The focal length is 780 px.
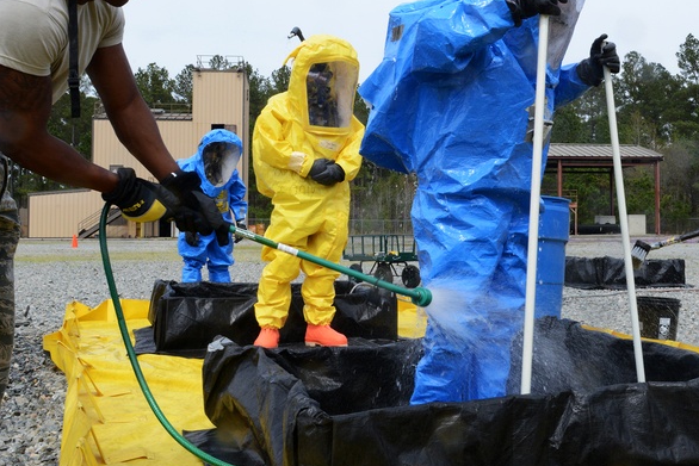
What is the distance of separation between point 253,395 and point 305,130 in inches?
96.3

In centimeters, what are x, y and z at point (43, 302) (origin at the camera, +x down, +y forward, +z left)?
(77, 909, 342)

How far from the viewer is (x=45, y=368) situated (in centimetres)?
522

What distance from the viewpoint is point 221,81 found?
104 ft

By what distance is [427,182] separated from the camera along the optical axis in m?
2.91

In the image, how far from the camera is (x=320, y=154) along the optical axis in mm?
4888

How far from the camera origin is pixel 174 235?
32.1m

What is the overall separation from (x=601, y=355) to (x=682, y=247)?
20.2 m

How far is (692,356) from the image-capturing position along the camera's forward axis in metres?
3.01

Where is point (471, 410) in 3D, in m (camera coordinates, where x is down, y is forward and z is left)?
(0.51, 2.24, -0.35)

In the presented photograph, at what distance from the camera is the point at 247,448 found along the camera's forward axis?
289 cm

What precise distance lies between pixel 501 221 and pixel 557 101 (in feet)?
2.40

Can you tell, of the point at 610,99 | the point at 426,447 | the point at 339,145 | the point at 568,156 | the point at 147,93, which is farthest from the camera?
the point at 147,93

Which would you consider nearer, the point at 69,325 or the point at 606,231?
the point at 69,325

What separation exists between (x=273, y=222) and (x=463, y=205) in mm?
2262

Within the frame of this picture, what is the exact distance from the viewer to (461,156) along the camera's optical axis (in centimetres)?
282

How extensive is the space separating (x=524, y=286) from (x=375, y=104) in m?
0.98

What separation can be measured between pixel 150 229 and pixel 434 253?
3181cm

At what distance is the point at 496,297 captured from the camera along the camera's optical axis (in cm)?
284

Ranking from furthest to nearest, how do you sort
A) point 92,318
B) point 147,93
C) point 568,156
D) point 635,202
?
point 147,93
point 635,202
point 568,156
point 92,318

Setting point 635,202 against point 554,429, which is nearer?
point 554,429

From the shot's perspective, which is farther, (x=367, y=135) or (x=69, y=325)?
(x=69, y=325)

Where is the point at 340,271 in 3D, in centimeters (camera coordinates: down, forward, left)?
(13, 277, 3)
